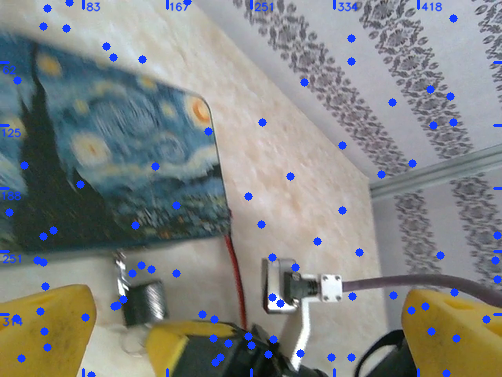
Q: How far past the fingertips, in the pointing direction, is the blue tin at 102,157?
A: Approximately 112 millimetres.
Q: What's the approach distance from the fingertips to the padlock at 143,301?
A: Approximately 96 millimetres.
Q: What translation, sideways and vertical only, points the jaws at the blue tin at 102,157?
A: Left: 92 millimetres / up: 6 millimetres.
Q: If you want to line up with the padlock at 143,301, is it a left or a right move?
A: Left.
